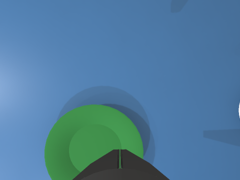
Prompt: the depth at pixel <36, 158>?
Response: 24.4 centimetres

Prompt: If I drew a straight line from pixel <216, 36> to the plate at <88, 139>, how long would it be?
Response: 27.8 centimetres

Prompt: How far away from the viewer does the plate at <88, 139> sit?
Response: 24.3 centimetres

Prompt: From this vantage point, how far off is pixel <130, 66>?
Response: 24.9 centimetres

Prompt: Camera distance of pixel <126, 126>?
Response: 23.7 centimetres

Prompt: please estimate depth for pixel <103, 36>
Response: 24.6 centimetres

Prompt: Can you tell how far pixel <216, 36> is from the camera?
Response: 25.5 centimetres

